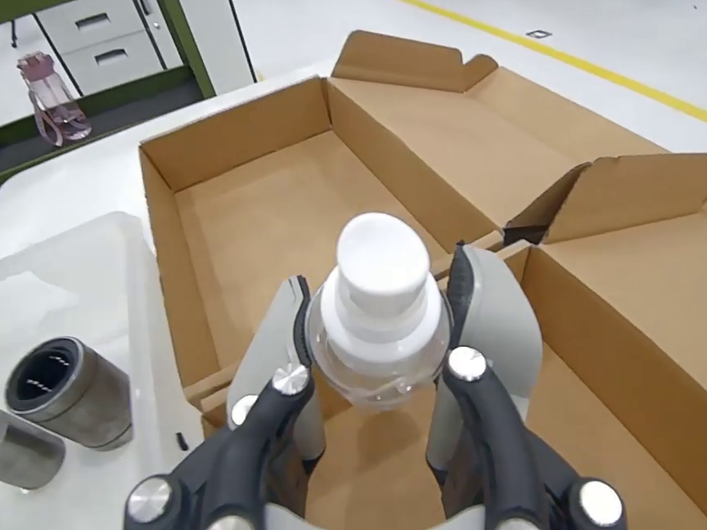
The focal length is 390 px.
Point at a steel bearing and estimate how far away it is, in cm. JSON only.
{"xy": [70, 394], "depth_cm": 22.1}
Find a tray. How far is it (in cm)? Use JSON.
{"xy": [87, 246], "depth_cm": 27.1}
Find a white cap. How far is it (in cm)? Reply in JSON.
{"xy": [381, 322], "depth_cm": 9.0}
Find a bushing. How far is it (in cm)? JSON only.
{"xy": [7, 450], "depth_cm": 22.9}
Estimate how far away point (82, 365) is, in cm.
22.8
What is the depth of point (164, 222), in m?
0.350
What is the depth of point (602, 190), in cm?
24.3
